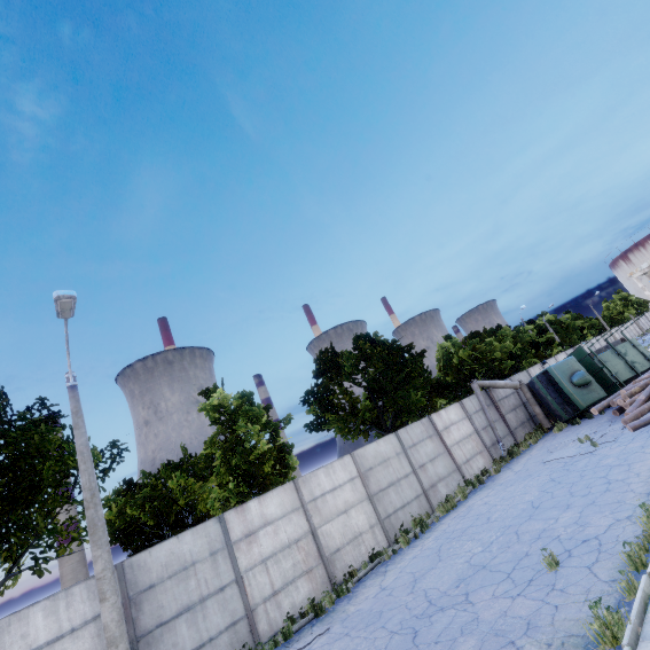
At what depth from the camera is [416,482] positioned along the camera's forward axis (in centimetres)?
1672

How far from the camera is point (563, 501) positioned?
10.6 meters

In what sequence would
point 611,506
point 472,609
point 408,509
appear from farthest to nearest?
point 408,509
point 611,506
point 472,609

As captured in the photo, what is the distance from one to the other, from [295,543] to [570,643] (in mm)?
9192

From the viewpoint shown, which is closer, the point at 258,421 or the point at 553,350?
the point at 258,421

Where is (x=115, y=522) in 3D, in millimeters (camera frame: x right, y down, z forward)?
(-8646, 8179, 15720)

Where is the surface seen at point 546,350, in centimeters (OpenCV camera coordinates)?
(2230, 261, 3629)

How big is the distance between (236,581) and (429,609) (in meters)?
6.07

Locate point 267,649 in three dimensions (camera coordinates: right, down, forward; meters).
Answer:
(-1.53, 8.77, 10.24)

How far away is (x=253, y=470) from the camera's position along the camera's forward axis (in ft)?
46.1

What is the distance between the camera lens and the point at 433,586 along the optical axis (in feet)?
30.8

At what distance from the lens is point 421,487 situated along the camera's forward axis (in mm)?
16670

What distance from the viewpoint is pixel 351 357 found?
74.3 feet

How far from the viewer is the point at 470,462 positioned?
19080mm

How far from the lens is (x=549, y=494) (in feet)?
38.4

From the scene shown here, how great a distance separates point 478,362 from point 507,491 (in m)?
15.0

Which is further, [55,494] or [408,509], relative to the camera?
[408,509]

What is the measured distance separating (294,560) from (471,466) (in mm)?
10755

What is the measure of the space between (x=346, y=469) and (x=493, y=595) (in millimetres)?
8044

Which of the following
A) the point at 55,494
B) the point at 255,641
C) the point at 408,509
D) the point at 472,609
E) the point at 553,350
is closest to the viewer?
the point at 472,609

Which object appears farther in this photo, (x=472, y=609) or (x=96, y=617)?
(x=96, y=617)

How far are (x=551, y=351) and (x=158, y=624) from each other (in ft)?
124

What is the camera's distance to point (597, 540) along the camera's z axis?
775cm
